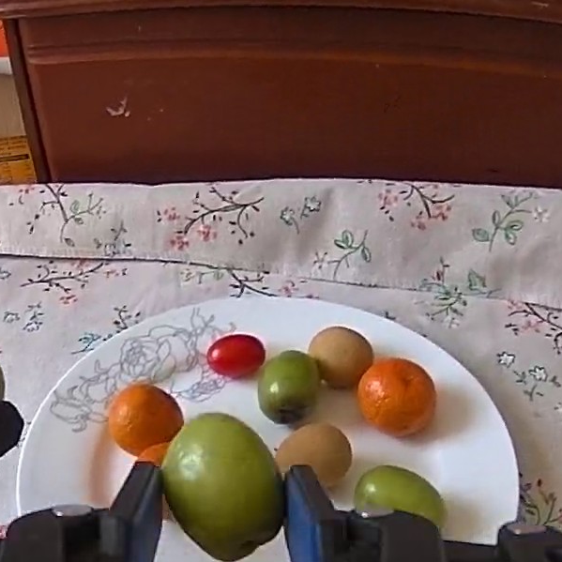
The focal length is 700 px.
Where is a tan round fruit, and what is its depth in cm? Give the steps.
Position in the image: (341, 356)
Endpoints: (322, 378), (356, 332)
Size in pixels = √((356 − 322)² + (378 − 332)²) = 57 px
True size ≈ 2.5 cm
Distance = focal length × true size / size in pixels = 700 × 2.5 / 57 = 30.7 cm
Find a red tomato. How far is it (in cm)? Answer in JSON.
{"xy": [236, 356], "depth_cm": 31.9}
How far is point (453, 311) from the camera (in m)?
0.366
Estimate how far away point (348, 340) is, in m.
0.306
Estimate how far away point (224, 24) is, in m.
0.362
